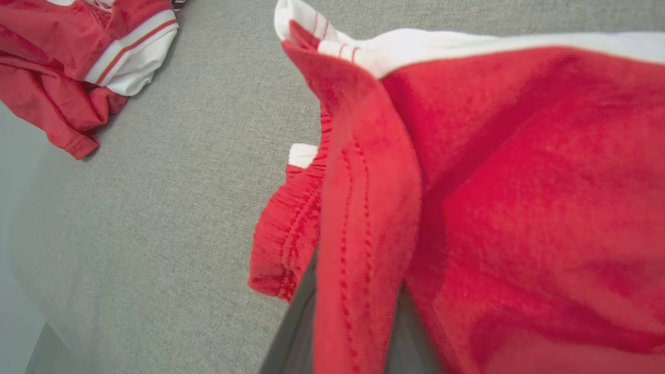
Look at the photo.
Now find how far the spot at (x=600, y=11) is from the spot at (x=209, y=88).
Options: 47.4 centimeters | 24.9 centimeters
24.9 centimeters
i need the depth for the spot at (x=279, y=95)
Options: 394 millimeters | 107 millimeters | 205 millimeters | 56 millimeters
205 millimeters
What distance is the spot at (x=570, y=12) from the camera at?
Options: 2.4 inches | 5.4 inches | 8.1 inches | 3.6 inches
5.4 inches
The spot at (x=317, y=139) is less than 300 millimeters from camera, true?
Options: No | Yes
Yes
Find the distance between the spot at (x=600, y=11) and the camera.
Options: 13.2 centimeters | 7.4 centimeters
13.2 centimeters
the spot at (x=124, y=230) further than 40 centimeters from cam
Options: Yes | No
No
